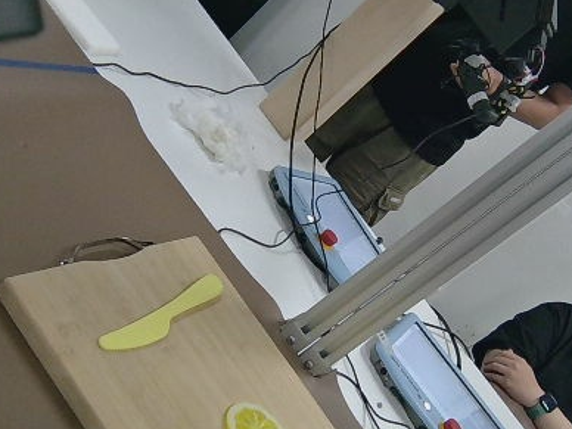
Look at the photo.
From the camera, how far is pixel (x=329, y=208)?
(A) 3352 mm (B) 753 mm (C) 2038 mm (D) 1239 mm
D
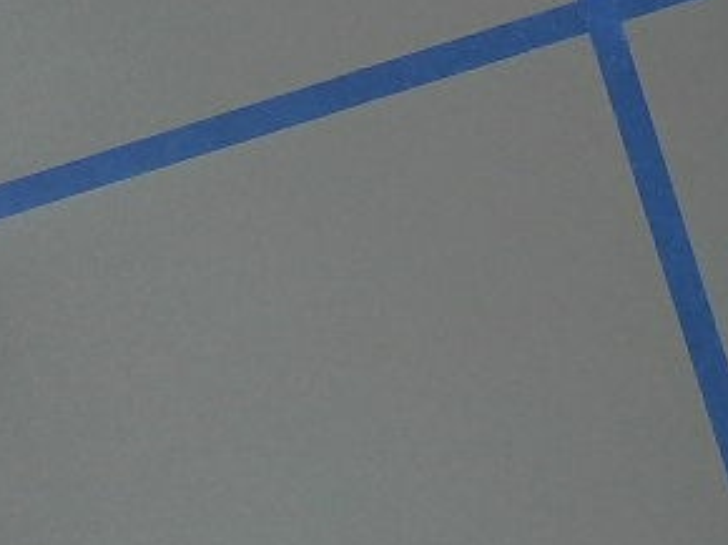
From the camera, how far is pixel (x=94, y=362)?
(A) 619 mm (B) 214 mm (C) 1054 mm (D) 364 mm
D
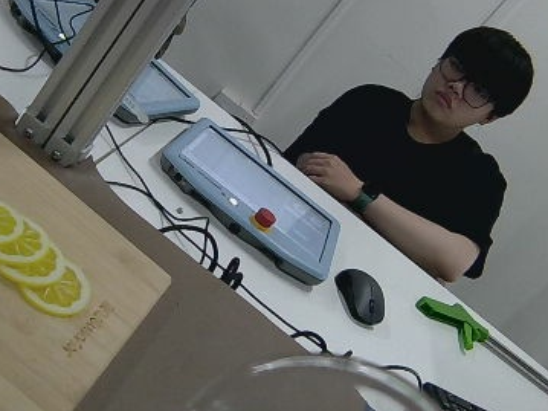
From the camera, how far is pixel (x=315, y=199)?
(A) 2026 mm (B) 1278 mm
B
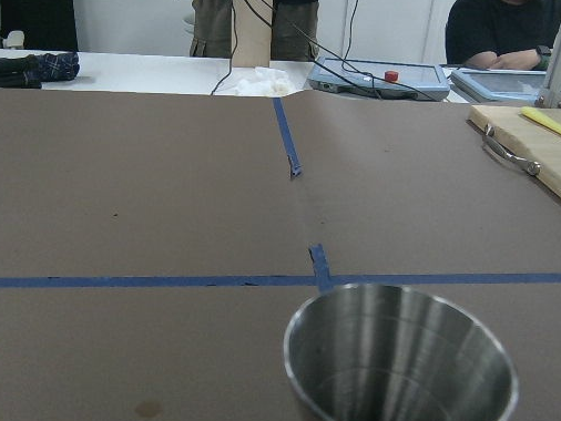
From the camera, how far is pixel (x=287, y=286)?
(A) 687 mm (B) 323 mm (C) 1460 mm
B
